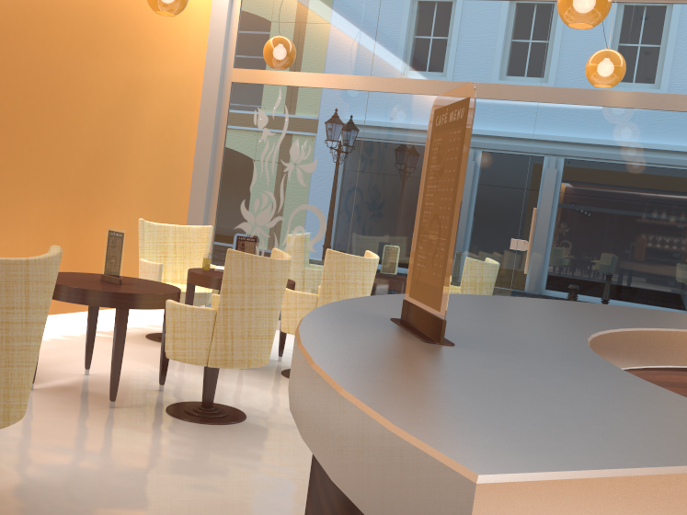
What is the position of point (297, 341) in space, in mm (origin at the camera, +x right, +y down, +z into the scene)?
(-66, 120, 1158)

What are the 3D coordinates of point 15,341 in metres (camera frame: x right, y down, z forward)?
(-1.17, 0.30, 2.88)

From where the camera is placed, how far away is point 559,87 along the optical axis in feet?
24.2

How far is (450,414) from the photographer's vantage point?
0.81m

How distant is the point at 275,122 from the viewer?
842 centimetres

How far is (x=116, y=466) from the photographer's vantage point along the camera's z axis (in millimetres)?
3696

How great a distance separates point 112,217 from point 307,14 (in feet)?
9.33

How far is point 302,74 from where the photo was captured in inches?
327

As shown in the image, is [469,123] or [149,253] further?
[149,253]

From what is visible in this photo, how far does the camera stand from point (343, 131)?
8.15m

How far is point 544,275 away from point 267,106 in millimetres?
3291

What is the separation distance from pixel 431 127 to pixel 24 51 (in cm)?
559

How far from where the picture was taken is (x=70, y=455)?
12.3 feet

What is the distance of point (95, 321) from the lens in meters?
5.34

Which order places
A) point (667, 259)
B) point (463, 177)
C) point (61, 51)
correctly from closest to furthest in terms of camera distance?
point (463, 177) → point (61, 51) → point (667, 259)

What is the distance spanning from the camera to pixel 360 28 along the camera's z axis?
26.5ft

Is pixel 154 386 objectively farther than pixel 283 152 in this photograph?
No

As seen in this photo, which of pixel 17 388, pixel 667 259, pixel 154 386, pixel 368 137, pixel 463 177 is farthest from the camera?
pixel 368 137

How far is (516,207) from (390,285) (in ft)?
4.64

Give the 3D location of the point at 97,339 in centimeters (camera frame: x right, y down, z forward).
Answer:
(-202, 67, 661)

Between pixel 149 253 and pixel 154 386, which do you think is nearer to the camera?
pixel 154 386

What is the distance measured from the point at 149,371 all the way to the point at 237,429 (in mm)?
1374

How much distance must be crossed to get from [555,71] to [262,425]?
14.6 ft
